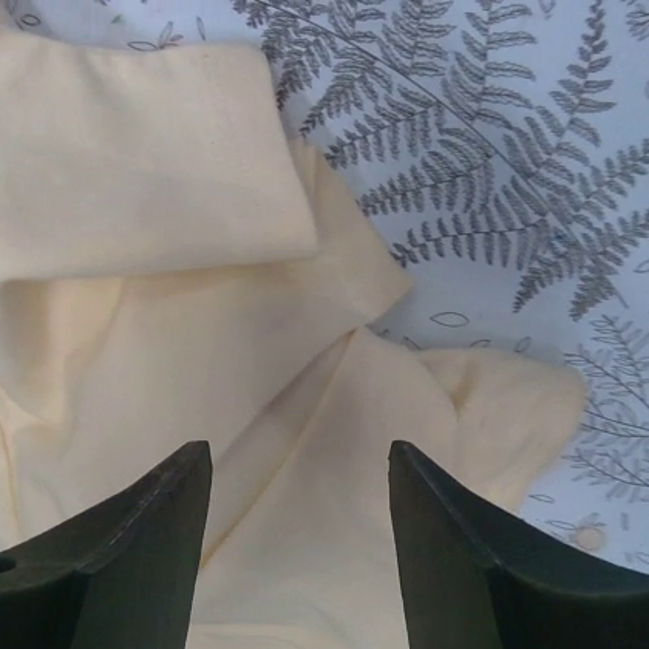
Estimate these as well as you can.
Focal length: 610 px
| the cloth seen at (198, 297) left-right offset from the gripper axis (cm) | left 3.0 |
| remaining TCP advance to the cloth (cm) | 5.4 |
